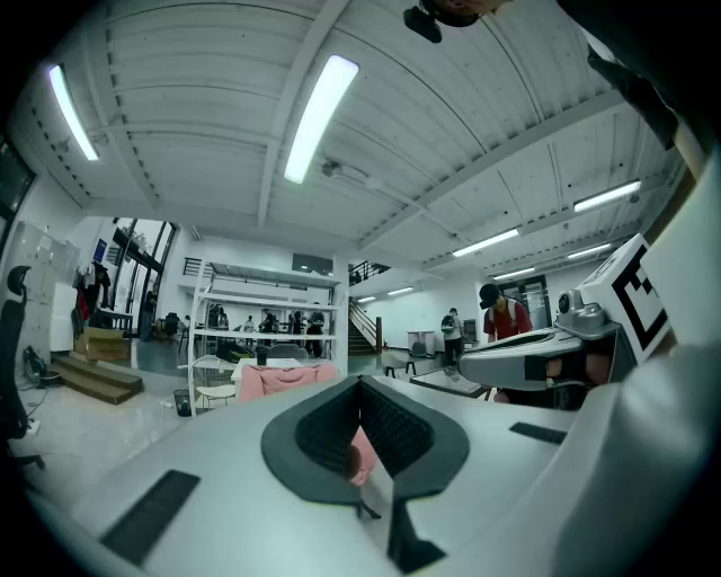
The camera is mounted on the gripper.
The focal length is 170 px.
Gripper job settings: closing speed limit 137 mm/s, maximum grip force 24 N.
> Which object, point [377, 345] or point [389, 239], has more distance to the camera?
Point [377, 345].
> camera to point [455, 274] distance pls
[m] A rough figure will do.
4.8 m.
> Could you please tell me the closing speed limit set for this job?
The closing speed limit is 137 mm/s.
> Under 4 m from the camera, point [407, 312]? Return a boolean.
False
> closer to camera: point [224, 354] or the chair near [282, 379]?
The chair near [282, 379].
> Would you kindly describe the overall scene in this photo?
This is a wide fisheye view of a bright indoor workspace, with a gripper in the foreground. Shelving, chairs and a staircase can be seen further back. A few people are standing around the room, including one in a red top and a dark cap.
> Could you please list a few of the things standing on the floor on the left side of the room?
Wooden steps, a black office chair, a dark bin
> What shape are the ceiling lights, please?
Long, narrow rectangles
